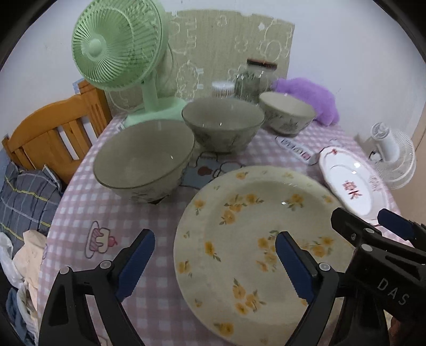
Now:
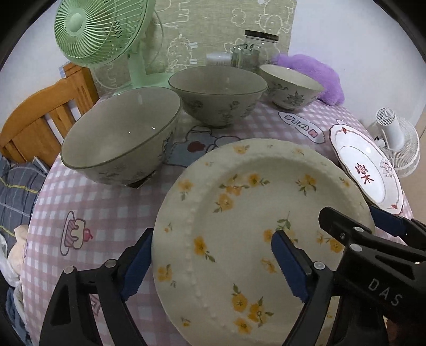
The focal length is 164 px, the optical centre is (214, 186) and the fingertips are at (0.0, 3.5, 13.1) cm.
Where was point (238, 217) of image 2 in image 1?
[239, 228]
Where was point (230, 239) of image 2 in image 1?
[232, 244]
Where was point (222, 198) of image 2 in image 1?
[226, 214]
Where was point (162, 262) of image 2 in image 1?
[182, 259]
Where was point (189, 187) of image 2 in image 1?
[201, 205]
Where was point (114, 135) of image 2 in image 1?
[136, 160]
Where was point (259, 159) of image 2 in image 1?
[256, 182]
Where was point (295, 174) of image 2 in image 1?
[285, 194]
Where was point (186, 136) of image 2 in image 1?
[196, 162]
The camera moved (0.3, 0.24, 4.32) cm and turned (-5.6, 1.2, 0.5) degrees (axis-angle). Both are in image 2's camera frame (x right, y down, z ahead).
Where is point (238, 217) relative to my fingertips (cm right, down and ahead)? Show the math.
Same point in image 1: (239, 228)
Lens distortion: small
Without the rotation = (239, 228) rotated by (5.6, -1.2, -0.5) degrees = (235, 211)
Disparity in y = 211 - 217 = -6 px, too small to triangulate
Estimated depth ≈ 13.7 cm
Right of the camera = (x - centre x) × depth / focal length = (238 - 214) × 13.7 / 164 = 2.0 cm
Down from the camera = (y - centre y) × depth / focal length = (217 - 186) × 13.7 / 164 = 2.6 cm
Offset = (right, down, depth) - fingertips = (2.0, 2.6, 13.7) - (0.0, 3.5, 13.1) = (2.0, -0.9, 0.6) cm
Is that point where the fingertips would close? maybe
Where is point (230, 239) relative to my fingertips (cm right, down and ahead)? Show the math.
Same point in image 1: (232, 244)
Lens distortion: too large to triangulate
Estimated depth ≈ 12.6 cm
Right of the camera ≈ 1.3 cm
Down from the camera ≈ 4.3 cm
Offset = (right, down, depth) - fingertips = (1.3, 4.3, 12.6) - (0.0, 3.5, 13.1) = (1.3, 0.8, -0.5) cm
Is that point where the fingertips would close? yes
